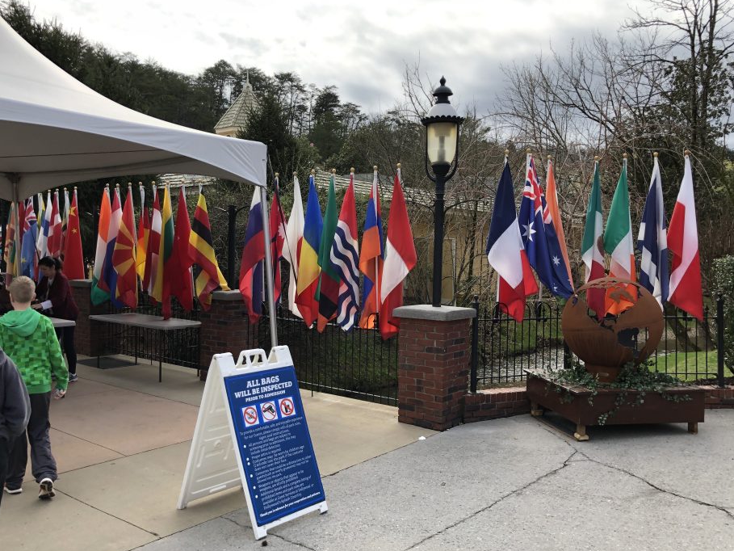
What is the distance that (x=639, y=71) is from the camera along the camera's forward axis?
16271 mm

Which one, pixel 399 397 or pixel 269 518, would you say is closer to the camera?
pixel 269 518

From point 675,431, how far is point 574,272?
6476 millimetres

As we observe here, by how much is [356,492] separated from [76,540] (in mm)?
2002

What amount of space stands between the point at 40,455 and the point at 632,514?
4.34m

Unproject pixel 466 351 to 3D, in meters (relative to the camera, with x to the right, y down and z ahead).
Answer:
(1.07, 0.82, 6.67)

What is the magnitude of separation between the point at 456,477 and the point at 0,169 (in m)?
7.98

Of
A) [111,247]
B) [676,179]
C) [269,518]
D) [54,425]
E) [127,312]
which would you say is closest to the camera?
[269,518]

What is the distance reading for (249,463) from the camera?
3.98 meters

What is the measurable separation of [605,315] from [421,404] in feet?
7.08

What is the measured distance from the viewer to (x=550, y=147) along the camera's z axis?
14909mm

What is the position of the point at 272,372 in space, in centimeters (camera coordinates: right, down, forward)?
(-69, 70, 443)

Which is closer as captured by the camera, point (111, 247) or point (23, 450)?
point (23, 450)

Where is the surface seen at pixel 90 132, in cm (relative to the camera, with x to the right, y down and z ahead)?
(-230, -119, 508)

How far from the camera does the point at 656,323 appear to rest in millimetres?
6324

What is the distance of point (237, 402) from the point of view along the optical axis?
407cm

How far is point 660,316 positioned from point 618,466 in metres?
1.76

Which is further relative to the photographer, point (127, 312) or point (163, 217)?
point (127, 312)

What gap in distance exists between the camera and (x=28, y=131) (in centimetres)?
690

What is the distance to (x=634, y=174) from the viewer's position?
44.4ft

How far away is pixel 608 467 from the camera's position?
5465 millimetres

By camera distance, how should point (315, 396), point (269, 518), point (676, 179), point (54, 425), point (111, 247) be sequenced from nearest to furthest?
point (269, 518) < point (54, 425) < point (315, 396) < point (111, 247) < point (676, 179)

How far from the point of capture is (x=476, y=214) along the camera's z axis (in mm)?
14766
